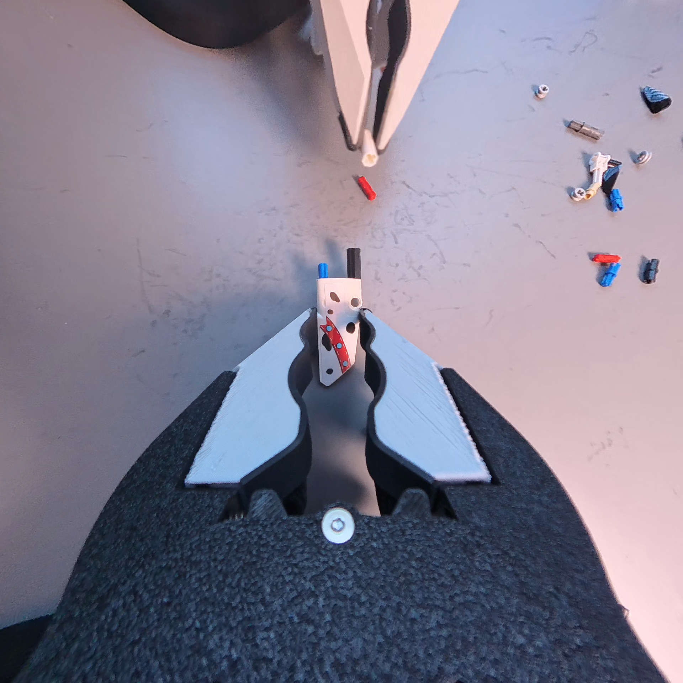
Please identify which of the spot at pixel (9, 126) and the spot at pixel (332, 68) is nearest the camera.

The spot at pixel (332, 68) is nearer.

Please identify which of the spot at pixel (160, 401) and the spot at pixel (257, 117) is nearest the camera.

The spot at pixel (160, 401) is nearer.

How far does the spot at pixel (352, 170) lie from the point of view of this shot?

Depth: 0.178 metres.

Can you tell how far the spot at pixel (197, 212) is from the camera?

0.162 metres or so.

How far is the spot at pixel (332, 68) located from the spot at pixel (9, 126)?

About 0.188 metres.

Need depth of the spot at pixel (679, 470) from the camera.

It's 0.158 metres away.

